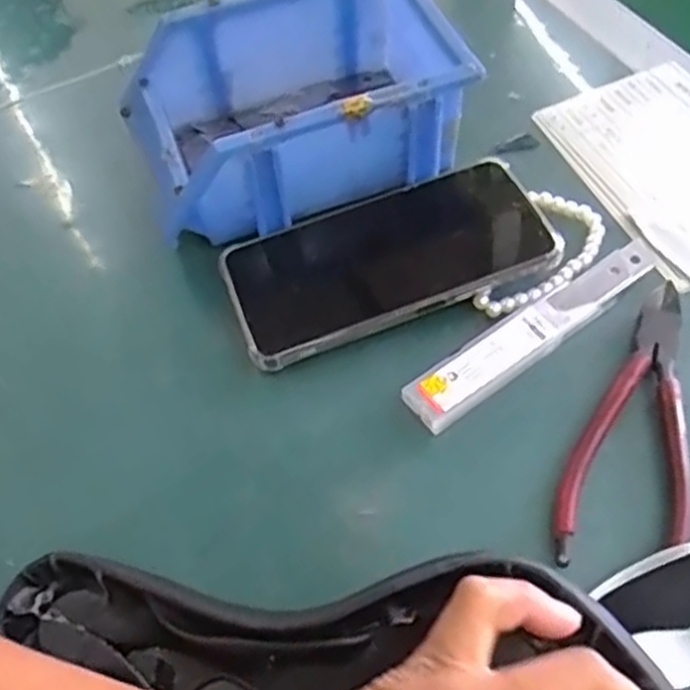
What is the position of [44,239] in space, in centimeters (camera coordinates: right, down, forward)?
(-17.6, -6.2, 44.5)

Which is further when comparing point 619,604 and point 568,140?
point 568,140

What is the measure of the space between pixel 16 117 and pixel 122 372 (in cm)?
19.6

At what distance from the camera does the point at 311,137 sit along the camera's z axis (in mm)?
384

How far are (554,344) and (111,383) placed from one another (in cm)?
24.1

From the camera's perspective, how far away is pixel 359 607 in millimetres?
263

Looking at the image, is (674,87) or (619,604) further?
(674,87)

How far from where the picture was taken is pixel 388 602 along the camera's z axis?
0.26m

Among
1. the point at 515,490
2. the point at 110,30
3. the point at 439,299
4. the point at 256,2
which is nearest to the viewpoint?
the point at 515,490

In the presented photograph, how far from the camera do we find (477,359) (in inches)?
14.51

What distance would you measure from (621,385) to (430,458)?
95 mm

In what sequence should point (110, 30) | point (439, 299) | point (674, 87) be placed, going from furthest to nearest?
point (110, 30)
point (674, 87)
point (439, 299)

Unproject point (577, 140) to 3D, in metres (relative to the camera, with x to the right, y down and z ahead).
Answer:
(0.140, -0.123, 0.464)

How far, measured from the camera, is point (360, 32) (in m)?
0.47

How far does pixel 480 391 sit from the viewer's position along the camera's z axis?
363 millimetres

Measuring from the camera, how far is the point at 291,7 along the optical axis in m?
0.44

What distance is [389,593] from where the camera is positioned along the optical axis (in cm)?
26.3

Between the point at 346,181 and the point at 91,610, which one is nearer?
the point at 91,610

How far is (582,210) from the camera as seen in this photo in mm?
424

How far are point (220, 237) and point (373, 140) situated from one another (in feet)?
0.32

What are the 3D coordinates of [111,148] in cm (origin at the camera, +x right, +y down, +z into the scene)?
(-14.5, -12.2, 47.1)

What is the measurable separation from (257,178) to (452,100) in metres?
0.11

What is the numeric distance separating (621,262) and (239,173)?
0.663 ft
